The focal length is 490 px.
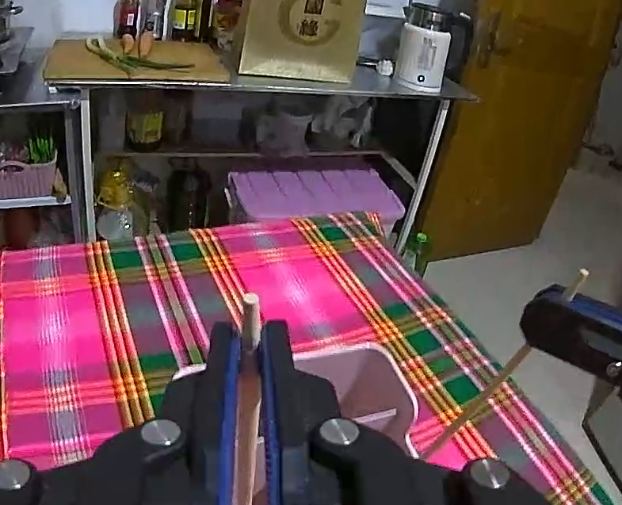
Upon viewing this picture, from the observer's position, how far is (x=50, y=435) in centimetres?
35.4

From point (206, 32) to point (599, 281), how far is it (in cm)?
201.7

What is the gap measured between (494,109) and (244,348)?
163.7 cm

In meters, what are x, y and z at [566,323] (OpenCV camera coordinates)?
(0.086, 0.025, 0.146)

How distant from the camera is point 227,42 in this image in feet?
4.23

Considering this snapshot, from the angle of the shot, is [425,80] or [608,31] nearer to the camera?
[425,80]

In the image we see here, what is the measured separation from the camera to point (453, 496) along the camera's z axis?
0.07 m

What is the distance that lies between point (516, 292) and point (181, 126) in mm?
1416

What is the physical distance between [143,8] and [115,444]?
147.3 centimetres

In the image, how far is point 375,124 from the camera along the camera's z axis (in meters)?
1.73

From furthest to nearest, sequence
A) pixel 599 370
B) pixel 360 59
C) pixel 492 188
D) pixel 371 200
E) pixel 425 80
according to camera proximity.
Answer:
pixel 492 188, pixel 371 200, pixel 360 59, pixel 425 80, pixel 599 370

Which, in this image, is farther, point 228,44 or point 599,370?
point 228,44

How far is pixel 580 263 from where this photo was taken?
7.037 feet

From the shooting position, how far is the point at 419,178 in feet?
5.04

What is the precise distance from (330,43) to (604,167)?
125.68 inches

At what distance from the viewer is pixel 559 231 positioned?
7.731 ft

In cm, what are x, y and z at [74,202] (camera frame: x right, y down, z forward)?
(-59.1, -11.9, 111.9)

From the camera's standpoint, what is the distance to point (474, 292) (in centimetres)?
180.6

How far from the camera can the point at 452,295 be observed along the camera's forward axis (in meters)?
1.76

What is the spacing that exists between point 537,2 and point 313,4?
86.2 cm

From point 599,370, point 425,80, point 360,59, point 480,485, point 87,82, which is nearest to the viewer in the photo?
point 480,485

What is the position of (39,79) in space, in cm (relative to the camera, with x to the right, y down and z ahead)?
(-64.6, -41.0, 98.4)
